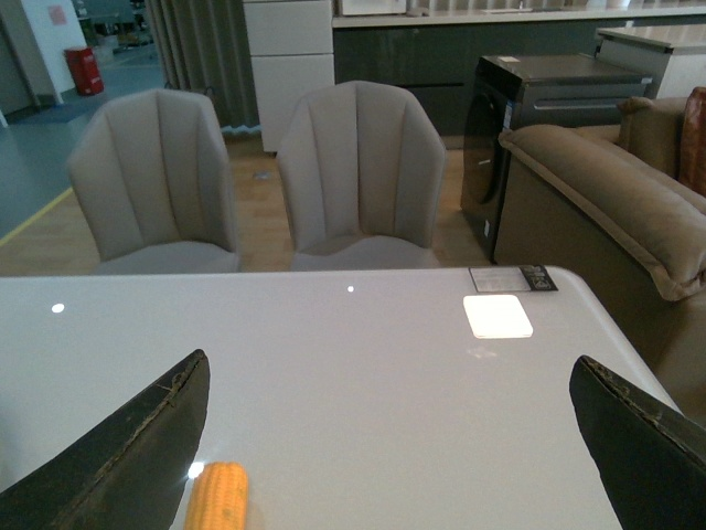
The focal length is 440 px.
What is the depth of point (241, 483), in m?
0.397
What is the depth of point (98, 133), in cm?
117.1
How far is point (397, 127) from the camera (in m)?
1.150
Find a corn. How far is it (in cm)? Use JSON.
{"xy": [218, 494], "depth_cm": 37.5}
